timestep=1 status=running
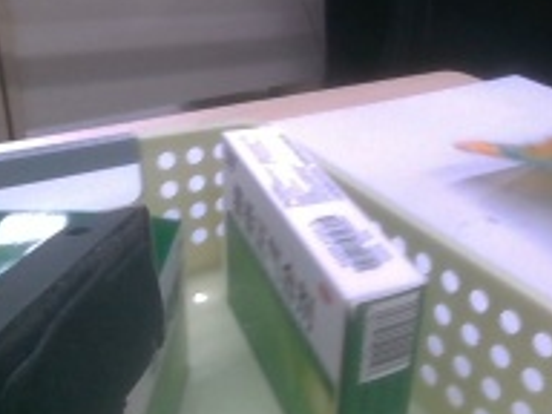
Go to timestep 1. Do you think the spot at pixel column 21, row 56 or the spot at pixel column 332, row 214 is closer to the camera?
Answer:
The spot at pixel column 332, row 214.
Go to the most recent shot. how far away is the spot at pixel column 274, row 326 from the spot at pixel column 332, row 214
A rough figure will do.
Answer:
6 centimetres.
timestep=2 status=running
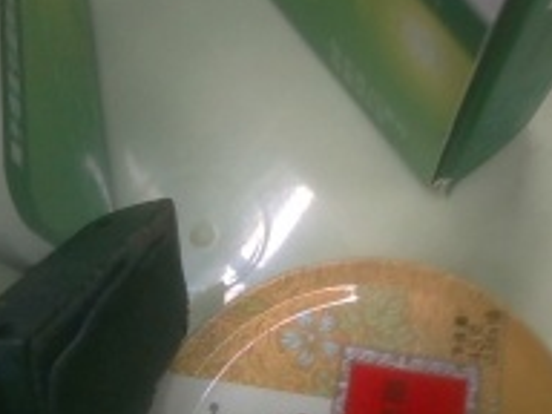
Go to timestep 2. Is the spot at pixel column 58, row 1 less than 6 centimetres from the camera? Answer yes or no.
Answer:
No.
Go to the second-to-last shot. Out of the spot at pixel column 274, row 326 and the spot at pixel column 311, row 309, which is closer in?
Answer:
The spot at pixel column 311, row 309.
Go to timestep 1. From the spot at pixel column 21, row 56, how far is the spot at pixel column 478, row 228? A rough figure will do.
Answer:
138 centimetres.
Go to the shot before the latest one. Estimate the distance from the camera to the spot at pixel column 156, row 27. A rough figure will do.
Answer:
170 centimetres.
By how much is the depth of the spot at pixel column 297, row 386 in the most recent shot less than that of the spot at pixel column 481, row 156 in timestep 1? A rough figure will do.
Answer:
42 centimetres.
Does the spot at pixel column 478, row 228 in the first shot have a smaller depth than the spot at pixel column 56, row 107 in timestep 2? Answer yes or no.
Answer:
No.
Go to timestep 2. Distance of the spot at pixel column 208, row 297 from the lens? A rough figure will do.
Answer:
12 centimetres.
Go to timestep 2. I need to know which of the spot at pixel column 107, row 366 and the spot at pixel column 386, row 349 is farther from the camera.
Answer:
The spot at pixel column 386, row 349.
